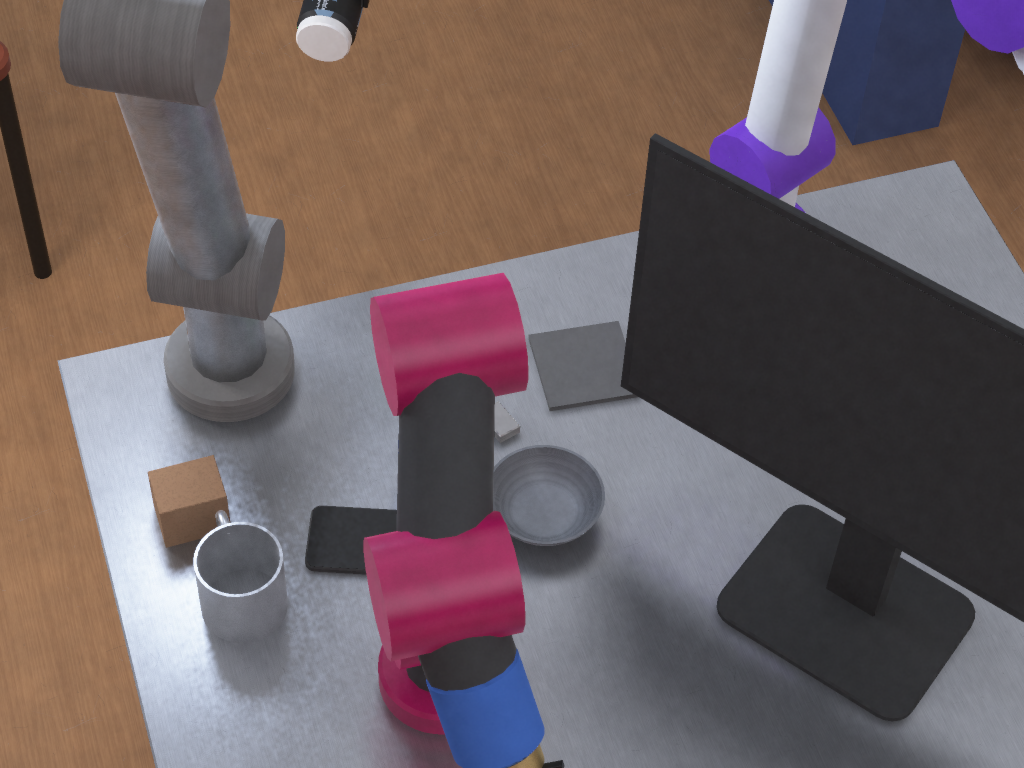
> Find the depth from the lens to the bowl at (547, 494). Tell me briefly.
Somewhere near 7.0 feet.
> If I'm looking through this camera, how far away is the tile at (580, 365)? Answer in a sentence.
I'd say 7.4 feet.
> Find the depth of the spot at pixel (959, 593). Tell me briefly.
Depth: 6.8 feet.
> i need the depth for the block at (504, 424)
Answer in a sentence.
I'd say 7.2 feet.
